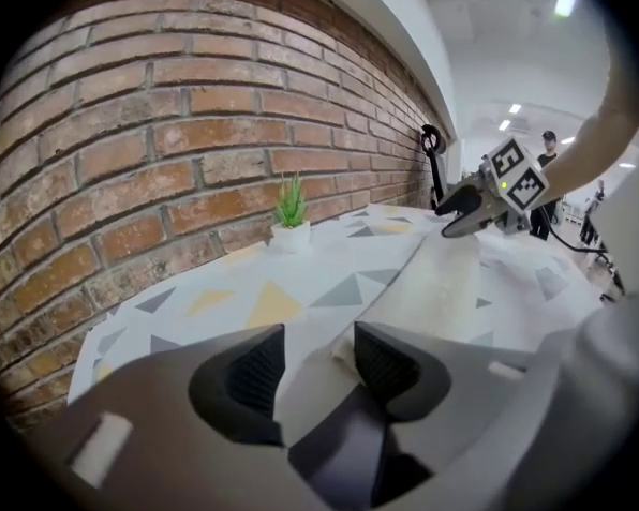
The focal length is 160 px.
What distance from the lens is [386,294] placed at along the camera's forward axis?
0.17 metres

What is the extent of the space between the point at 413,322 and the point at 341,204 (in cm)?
36.8

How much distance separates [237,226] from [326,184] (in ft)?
0.77

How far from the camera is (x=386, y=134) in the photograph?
500 millimetres

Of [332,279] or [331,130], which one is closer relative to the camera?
[332,279]

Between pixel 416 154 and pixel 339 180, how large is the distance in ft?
2.47

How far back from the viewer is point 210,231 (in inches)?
9.19

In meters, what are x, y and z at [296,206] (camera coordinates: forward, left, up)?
(0.260, 0.039, 0.082)

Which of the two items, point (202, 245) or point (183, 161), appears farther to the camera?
point (202, 245)

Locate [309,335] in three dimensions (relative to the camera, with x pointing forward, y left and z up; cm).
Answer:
(13.4, 0.9, -7.1)

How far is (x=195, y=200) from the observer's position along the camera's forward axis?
0.666 ft

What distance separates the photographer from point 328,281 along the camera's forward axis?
20.0cm

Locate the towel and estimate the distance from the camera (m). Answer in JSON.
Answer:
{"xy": [447, 279], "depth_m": 0.173}

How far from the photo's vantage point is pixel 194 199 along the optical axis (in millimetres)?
201

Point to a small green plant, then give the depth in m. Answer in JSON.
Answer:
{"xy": [290, 215], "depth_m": 0.260}

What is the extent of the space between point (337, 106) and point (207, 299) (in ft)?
1.62

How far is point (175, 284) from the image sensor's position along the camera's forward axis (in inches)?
7.99

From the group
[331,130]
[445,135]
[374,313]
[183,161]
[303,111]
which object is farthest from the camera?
[445,135]

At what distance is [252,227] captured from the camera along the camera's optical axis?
0.28 meters
